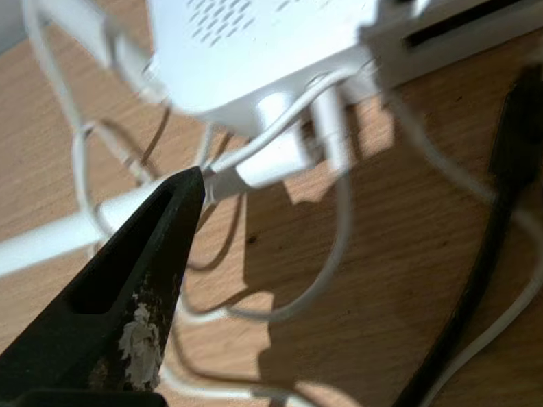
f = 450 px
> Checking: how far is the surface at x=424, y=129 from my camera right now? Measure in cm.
14.7 centimetres
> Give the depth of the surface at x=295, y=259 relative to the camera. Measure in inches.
6.8 inches
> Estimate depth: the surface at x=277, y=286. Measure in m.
0.175 metres
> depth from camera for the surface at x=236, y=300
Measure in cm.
18.5 centimetres
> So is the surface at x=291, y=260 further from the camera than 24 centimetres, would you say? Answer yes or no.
No
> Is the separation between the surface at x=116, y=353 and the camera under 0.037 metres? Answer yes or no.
No
